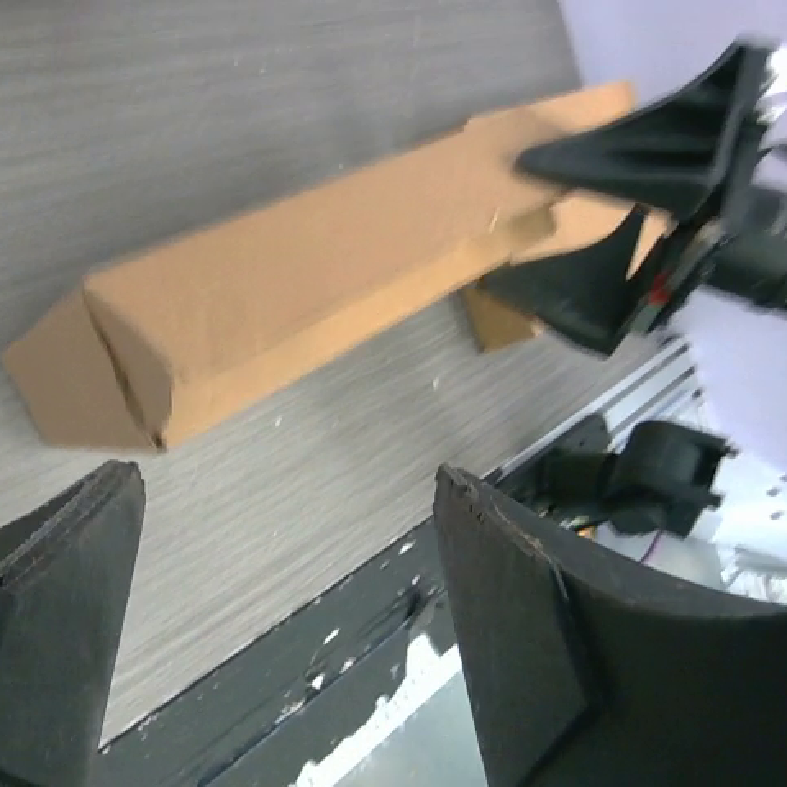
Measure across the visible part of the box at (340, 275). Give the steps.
True size ≈ 6.5 cm
Edge pixels: (301, 193), (370, 337)
Apparent size = √((370 - 301)² + (337 - 193)²) = 160 px
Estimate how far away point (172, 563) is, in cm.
41.0
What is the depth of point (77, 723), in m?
0.105
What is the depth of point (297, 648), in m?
0.455
